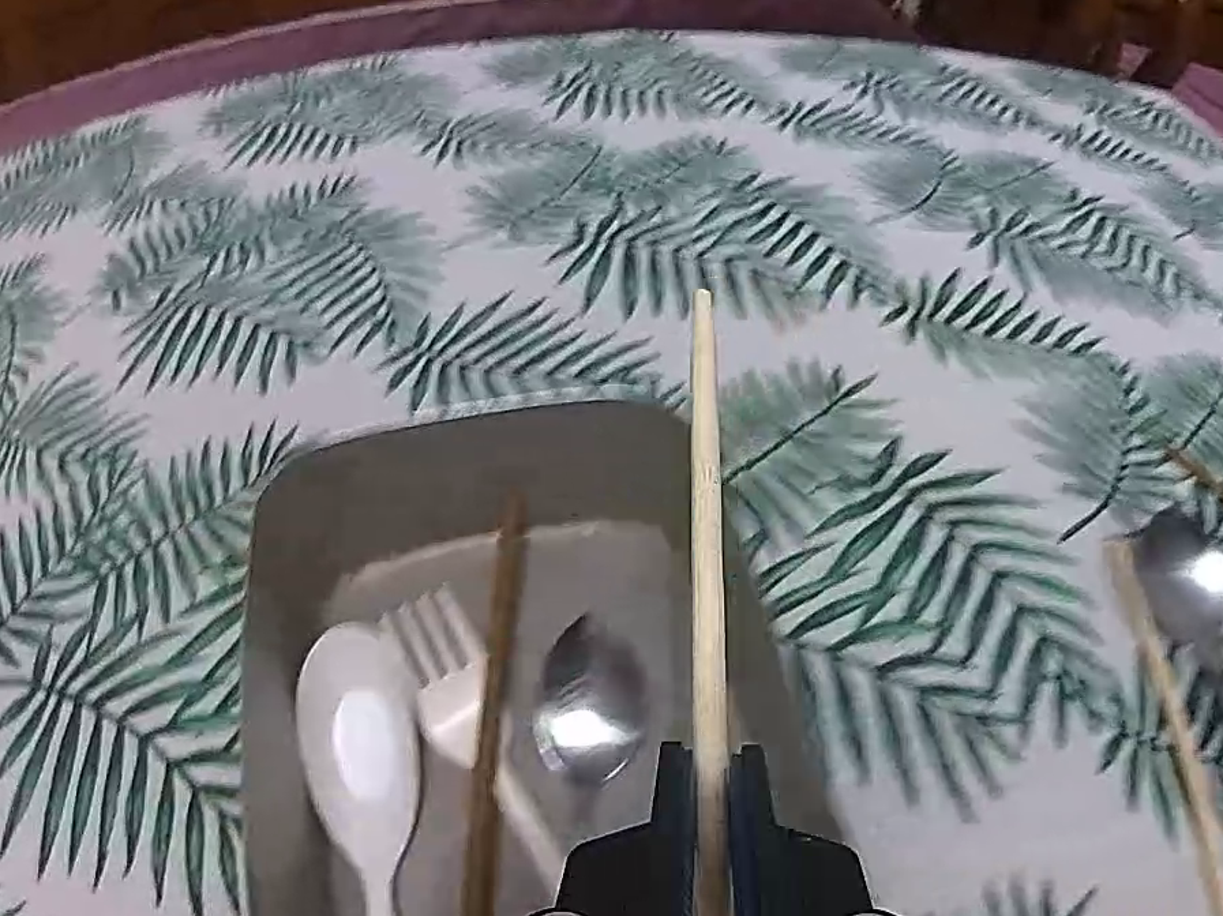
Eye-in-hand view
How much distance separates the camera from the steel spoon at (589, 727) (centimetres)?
21cm
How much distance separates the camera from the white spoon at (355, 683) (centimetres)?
20cm
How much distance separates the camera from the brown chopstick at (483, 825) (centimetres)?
20cm
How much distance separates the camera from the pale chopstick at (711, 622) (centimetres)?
15cm
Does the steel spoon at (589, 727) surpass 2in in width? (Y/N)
N
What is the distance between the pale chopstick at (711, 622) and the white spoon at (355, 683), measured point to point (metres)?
0.11m
